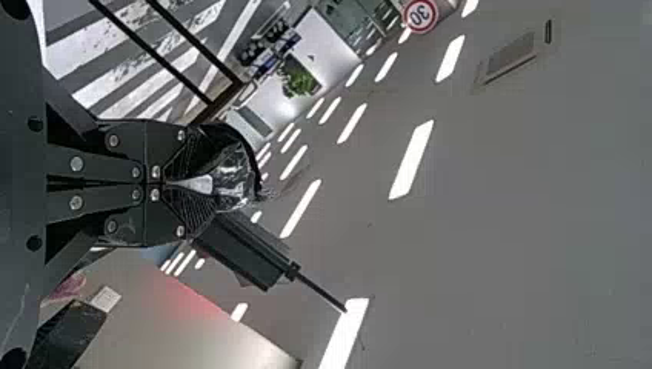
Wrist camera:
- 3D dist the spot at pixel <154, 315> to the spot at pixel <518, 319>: 7.1 feet
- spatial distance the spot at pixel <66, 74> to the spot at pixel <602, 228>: 11.3 feet
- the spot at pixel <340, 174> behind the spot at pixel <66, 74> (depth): 9.8 feet
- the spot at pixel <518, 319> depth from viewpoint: 5.8 feet
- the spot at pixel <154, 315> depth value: 7.0 feet
